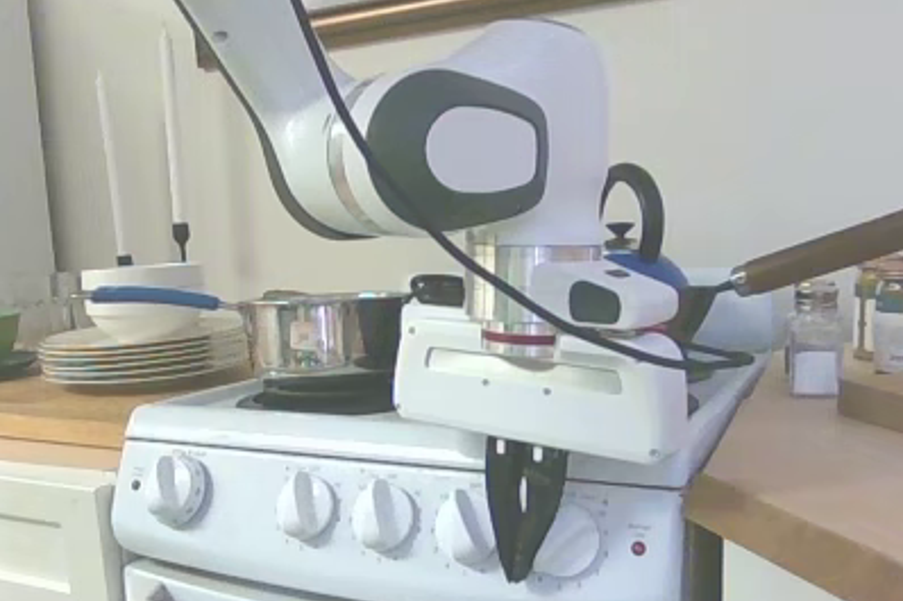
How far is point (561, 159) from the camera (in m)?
0.517
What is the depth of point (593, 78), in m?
0.524
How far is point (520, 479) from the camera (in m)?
0.578
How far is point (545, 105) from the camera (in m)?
0.510
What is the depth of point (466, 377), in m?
0.588
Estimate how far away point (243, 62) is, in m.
0.533
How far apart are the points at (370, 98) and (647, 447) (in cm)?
24.8
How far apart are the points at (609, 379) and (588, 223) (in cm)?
9.4
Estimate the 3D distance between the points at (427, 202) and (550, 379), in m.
0.148
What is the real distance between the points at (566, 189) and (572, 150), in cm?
2.2
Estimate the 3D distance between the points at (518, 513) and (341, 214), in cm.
22.3
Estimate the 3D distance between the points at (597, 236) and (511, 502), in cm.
17.9
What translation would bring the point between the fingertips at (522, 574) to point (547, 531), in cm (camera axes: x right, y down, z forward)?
1.5, -3.0, -0.8
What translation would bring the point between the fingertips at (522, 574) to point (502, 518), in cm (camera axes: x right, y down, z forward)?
-1.4, -3.9, -0.8
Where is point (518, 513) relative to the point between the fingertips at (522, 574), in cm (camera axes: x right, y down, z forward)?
-0.5, -4.4, -1.6
